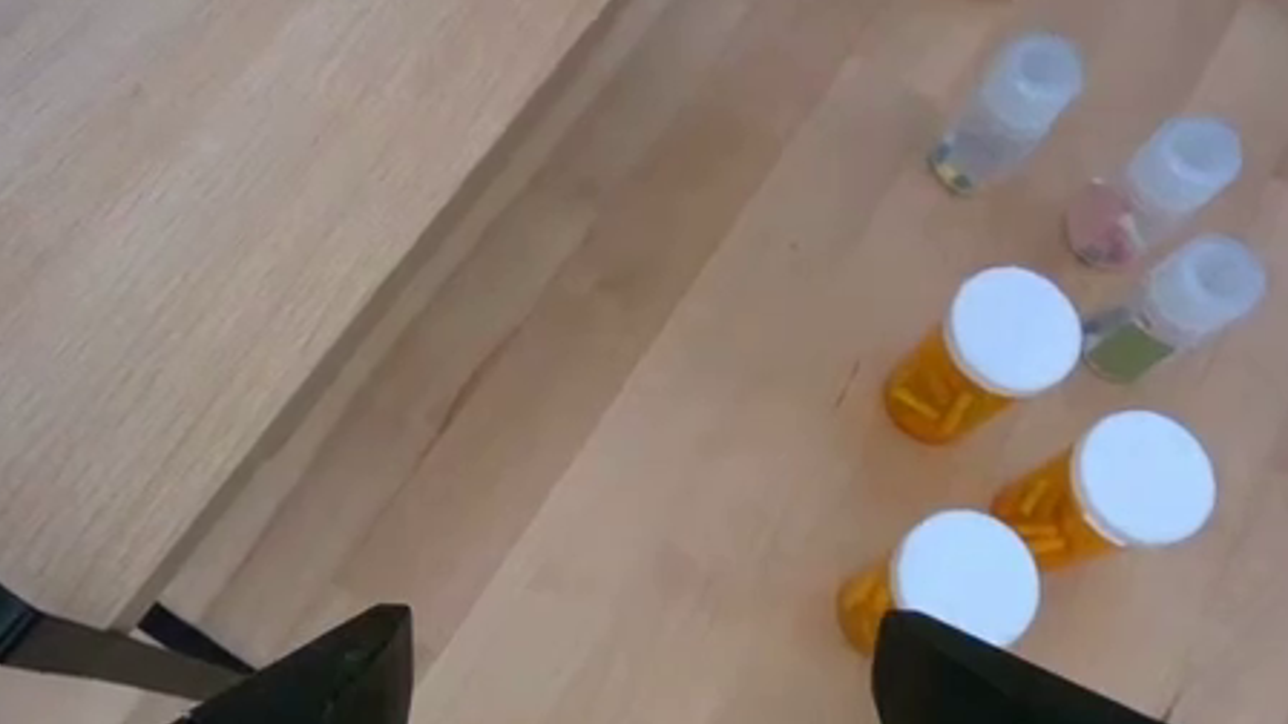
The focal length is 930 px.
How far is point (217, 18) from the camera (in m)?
0.219
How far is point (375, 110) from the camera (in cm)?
21.5
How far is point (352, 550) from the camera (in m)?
0.333
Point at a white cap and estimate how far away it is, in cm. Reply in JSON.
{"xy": [964, 567], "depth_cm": 27.8}
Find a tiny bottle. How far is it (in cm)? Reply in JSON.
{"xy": [1027, 90], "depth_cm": 34.0}
